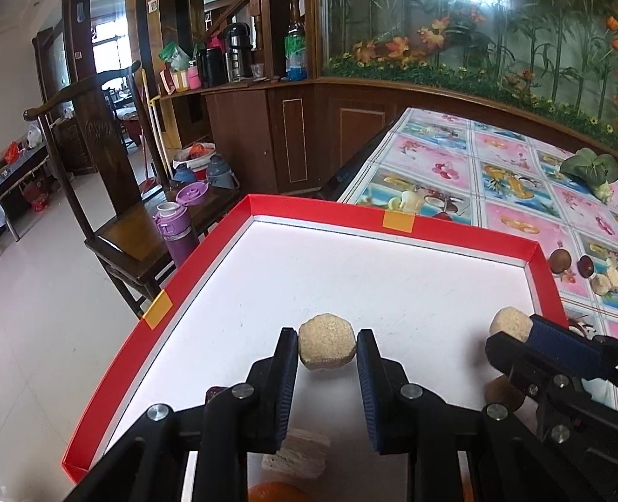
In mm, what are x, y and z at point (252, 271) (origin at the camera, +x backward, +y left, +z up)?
(-216, 43, -16)

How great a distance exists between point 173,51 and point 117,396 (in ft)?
6.116

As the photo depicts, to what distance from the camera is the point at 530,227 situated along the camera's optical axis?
26.2cm

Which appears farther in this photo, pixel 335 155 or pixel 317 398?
pixel 335 155

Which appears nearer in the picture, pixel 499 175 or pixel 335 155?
pixel 499 175

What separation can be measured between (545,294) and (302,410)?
18.4cm

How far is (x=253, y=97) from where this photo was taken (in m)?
1.268

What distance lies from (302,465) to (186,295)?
13.9cm

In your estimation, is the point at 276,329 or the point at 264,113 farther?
the point at 264,113

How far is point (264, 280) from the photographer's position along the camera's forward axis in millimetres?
208

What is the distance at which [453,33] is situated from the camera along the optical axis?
2.899 feet

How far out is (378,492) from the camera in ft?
0.313

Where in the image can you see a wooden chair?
(111,207)

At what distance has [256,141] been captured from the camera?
1446mm

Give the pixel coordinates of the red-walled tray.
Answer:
[446,221]

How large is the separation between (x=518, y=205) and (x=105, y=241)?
1006 millimetres

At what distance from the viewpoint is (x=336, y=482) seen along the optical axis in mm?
102

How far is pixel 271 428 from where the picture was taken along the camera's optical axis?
65 millimetres

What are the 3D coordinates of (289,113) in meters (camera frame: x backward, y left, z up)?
(-1.338, 0.106, 0.696)
